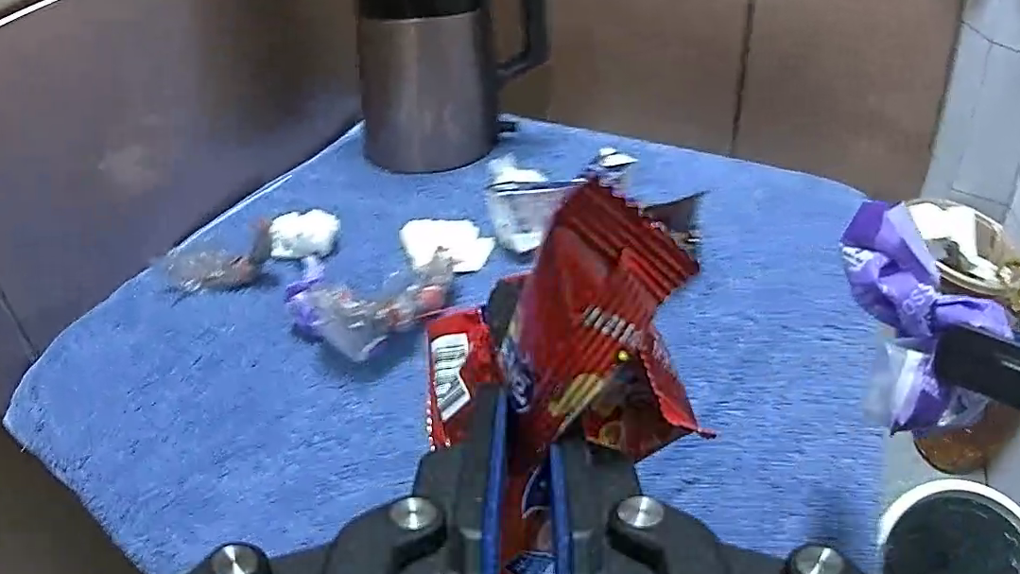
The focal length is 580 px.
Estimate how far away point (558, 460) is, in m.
0.092
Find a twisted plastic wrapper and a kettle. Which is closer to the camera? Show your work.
Twisted plastic wrapper: at (890, 265), depth ≈ 17.7 cm
Kettle: at (427, 69), depth ≈ 54.2 cm
Comparison: 17.7 < 54.2
Answer: twisted plastic wrapper
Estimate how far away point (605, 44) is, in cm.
121.9
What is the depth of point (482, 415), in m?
0.103
